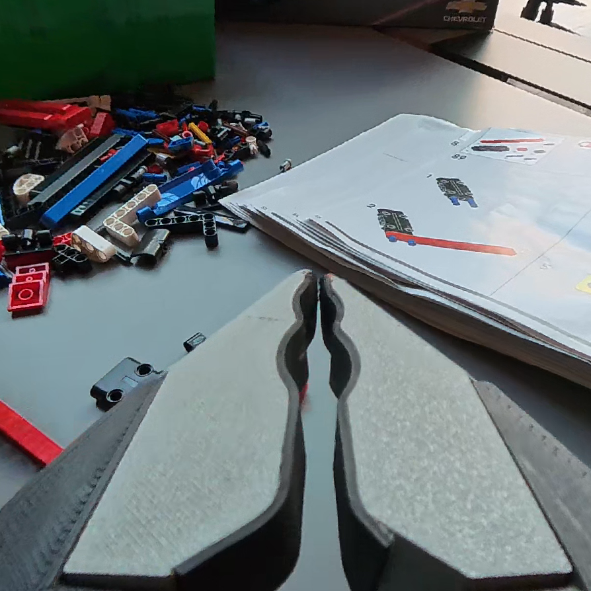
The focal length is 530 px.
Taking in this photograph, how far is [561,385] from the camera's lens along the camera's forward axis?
8.82 inches

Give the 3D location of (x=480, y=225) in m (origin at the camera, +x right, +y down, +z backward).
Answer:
(0.102, -0.036, -0.287)

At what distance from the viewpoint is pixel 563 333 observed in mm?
208

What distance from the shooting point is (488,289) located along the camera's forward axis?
237 mm

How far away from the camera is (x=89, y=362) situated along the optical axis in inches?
9.50

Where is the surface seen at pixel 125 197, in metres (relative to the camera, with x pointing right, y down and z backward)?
(-0.106, -0.060, -0.347)

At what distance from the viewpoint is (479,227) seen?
0.286 metres

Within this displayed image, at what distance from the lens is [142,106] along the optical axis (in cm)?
44.4

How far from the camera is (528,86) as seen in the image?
491 mm

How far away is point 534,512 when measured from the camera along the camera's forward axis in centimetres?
6.9

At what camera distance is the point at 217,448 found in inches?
3.19

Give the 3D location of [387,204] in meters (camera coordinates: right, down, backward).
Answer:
(0.055, -0.052, -0.318)
